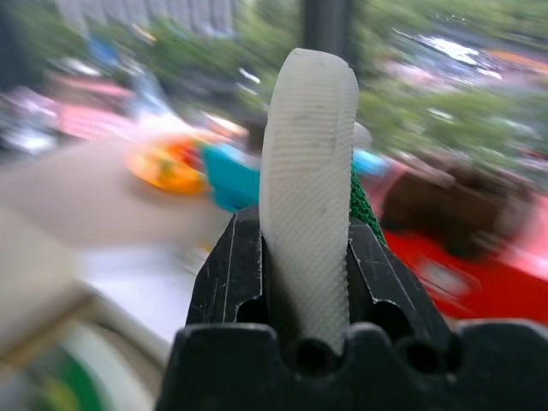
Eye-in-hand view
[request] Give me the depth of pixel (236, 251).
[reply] Roughly 6.6 cm from the viewpoint.
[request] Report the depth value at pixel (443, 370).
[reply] Looks like 5.7 cm.
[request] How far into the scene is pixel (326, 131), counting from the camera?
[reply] 7.5 cm from the camera.
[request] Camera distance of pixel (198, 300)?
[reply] It's roughly 6.1 cm from the lens.
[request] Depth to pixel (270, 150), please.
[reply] About 7.5 cm from the camera.
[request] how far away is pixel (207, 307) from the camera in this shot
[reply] Estimated at 6.0 cm.
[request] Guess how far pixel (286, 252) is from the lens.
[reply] Estimated at 7.0 cm.
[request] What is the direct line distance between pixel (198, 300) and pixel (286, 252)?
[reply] Roughly 2.0 cm.
